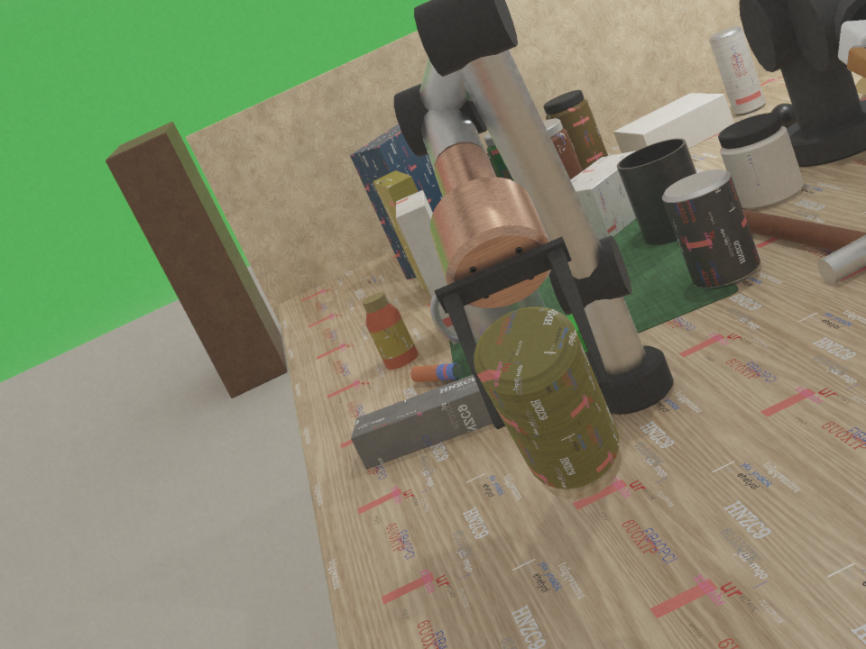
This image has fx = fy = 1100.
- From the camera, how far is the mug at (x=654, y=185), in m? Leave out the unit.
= 1.33
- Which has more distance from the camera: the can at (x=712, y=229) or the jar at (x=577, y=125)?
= jar
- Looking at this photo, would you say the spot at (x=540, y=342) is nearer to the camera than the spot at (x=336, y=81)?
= yes
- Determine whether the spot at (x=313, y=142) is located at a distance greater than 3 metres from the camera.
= no
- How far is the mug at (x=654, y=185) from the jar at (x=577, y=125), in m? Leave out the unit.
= 0.47
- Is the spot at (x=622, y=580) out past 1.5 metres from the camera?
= no
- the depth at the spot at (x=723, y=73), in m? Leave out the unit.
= 1.75
